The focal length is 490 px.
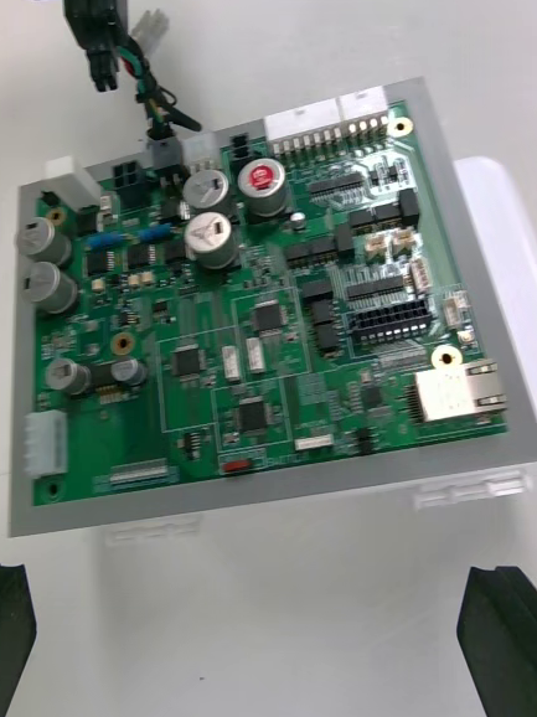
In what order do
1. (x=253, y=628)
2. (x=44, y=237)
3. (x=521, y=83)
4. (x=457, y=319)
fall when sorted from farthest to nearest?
(x=521, y=83), (x=253, y=628), (x=44, y=237), (x=457, y=319)

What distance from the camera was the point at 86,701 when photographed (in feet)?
0.997

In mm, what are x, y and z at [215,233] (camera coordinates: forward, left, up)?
(179, 20, 46)

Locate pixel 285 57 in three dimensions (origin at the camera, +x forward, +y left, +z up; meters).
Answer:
(0.410, -0.015, 0.259)

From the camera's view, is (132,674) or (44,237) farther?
(132,674)

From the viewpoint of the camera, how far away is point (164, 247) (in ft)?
0.652

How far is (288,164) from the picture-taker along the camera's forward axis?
0.654 feet

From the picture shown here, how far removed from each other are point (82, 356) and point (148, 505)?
6.5 cm

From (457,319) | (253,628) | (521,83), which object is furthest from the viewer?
(521,83)

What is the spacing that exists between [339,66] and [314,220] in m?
0.282

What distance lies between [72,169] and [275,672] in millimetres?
294

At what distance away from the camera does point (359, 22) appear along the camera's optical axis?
0.407m

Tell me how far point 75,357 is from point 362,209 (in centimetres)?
12.7

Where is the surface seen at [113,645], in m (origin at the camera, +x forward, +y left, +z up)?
(0.311, 0.099, -0.184)

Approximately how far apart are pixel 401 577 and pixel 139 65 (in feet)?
1.069

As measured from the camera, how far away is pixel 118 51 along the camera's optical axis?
0.221m

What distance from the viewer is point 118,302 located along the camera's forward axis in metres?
0.197

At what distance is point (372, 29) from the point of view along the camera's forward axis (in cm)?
40.2

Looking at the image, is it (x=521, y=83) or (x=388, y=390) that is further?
(x=521, y=83)

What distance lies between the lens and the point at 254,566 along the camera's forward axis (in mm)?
311

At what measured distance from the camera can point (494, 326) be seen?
0.165 meters

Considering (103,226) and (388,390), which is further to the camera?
(103,226)

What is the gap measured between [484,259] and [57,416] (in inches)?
6.54
